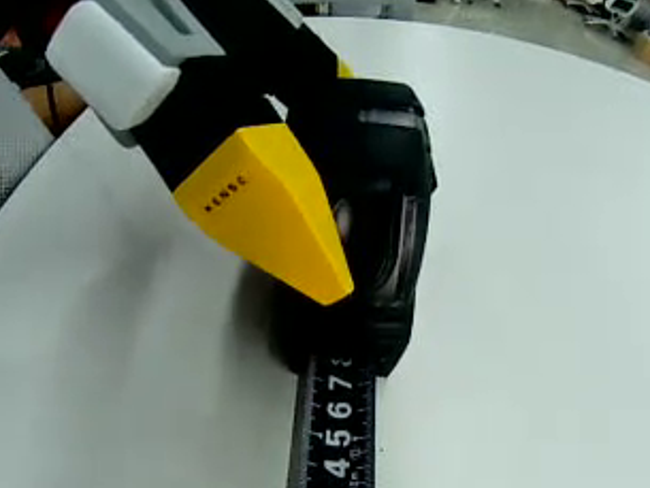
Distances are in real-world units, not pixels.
Find the distance between pixel (x=131, y=11) and pixel (x=482, y=222). Reply in plain English. -> Pixel (x=131, y=11) and pixel (x=482, y=222) are 186 mm apart.
Can you tell how far pixel (x=540, y=307) is from the camera? Reply in plain English. -> Pixel (x=540, y=307) appears at a camera distance of 181 mm.
Measure how much further back pixel (x=619, y=486) is relative to pixel (x=207, y=173). Reply in plain English. -> From the viewpoint, pixel (x=619, y=486) is farther than pixel (x=207, y=173) by approximately 22 mm.
